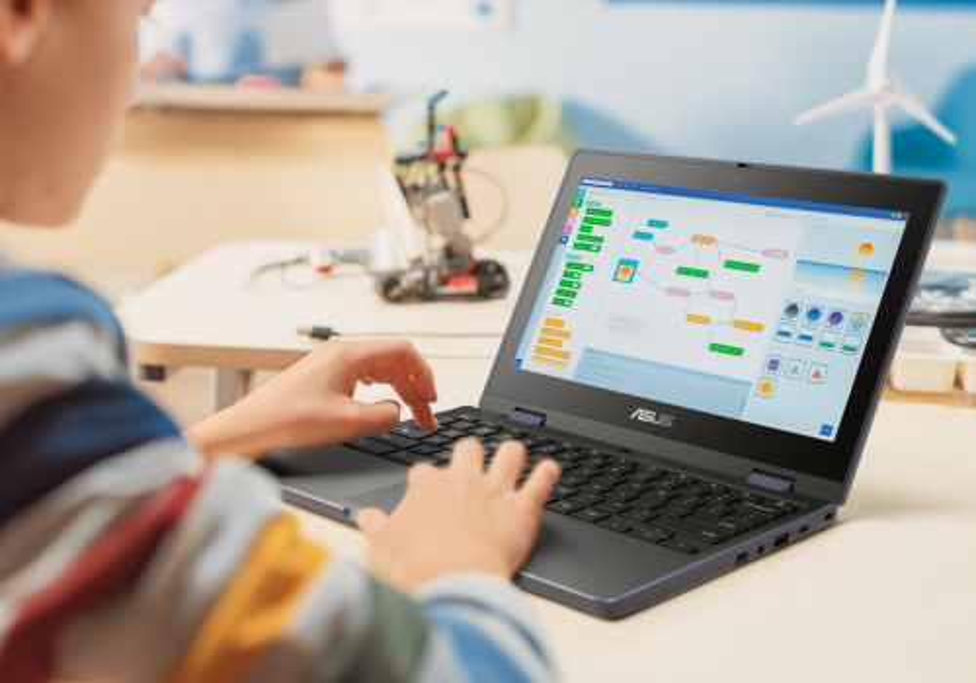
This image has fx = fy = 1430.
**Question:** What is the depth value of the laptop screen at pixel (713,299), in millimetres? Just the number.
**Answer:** 946

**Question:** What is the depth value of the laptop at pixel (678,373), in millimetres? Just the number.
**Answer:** 943

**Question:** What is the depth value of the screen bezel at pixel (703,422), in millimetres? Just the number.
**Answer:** 918

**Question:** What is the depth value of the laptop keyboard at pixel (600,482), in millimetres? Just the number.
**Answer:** 859

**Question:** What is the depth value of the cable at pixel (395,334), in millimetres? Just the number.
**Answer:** 1291

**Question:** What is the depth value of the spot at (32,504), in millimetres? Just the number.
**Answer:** 569

